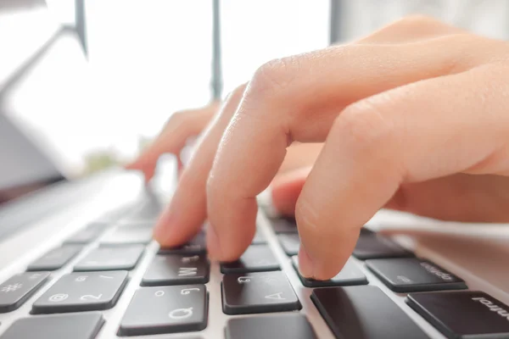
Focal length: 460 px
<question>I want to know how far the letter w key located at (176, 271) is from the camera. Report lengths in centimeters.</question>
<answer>That's 11.0 cm.</answer>
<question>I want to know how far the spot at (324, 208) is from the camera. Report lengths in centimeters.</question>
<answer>That's 9.2 cm.</answer>
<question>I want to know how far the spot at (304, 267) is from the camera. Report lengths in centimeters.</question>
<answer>That's 10.0 cm.</answer>
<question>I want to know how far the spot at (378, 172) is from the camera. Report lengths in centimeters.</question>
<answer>That's 8.7 cm.</answer>
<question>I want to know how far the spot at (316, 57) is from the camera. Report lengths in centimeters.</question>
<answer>That's 10.6 cm.</answer>
